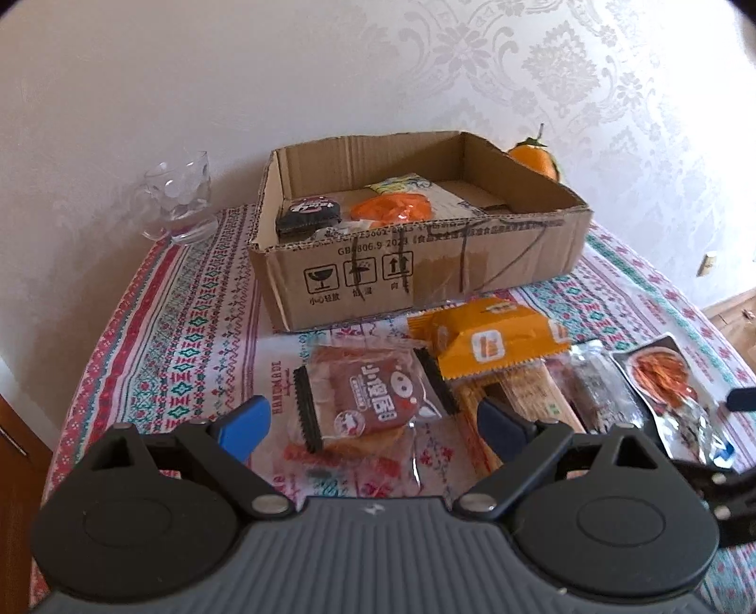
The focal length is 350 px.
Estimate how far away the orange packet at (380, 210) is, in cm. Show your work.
Actual span ~ 7.7 cm
Edges: (349, 214), (430, 204)
Span in the image = sqrt((430 - 349)**2 + (214 - 204)**2) = 82 px
Depth = focal length * actual span / span in the image = 350 * 7.7 / 82 = 32.9 cm
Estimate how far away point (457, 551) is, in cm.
4.8
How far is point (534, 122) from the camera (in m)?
0.425
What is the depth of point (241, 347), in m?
0.233
